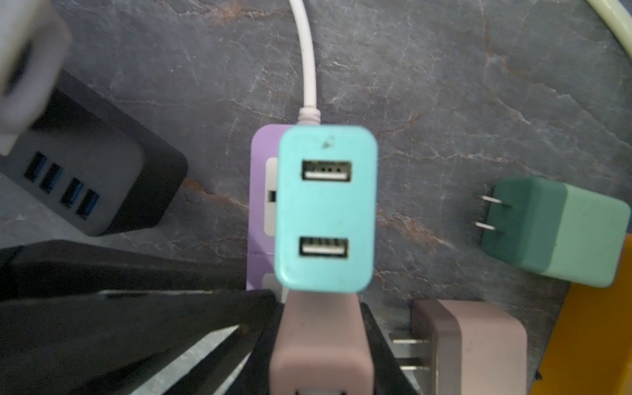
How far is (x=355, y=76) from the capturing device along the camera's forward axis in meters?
0.13

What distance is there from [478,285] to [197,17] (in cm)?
22.3

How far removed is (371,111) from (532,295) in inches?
5.34

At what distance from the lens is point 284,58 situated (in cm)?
13.2

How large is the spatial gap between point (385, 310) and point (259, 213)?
9.1 cm

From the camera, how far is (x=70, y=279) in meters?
0.07

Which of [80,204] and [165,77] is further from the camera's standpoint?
[165,77]

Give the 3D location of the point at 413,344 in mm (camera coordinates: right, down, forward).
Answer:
(52, 79, 122)

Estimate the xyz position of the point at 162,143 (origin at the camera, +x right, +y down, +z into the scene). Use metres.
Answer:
(-0.090, -0.025, 0.128)

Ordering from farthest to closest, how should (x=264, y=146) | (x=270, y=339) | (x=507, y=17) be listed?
(x=507, y=17)
(x=264, y=146)
(x=270, y=339)

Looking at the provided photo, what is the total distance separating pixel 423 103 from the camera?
0.423 ft

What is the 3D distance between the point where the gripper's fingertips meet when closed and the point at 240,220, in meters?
0.07

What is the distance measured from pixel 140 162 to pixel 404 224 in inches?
5.50

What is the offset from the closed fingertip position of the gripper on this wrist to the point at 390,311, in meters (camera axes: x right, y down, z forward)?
(0.043, 0.016, 0.036)

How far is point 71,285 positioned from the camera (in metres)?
0.07

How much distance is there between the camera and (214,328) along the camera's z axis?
77mm

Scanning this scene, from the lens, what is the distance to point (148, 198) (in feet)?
0.39

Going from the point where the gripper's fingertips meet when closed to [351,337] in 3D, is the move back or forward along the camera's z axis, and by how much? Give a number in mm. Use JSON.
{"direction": "back", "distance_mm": 36}

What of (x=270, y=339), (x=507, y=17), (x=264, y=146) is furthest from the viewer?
(x=507, y=17)

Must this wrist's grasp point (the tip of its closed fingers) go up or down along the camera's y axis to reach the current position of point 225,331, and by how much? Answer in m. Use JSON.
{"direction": "down", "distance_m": 0.031}

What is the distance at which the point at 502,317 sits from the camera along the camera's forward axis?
0.355ft

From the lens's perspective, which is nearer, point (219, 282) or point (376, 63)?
point (219, 282)

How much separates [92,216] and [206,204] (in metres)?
0.05

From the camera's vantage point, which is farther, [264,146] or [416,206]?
[416,206]

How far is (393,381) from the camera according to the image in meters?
0.06

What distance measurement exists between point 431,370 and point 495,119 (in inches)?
5.09

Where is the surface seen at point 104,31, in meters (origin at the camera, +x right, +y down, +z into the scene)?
(-0.133, -0.092, 0.137)
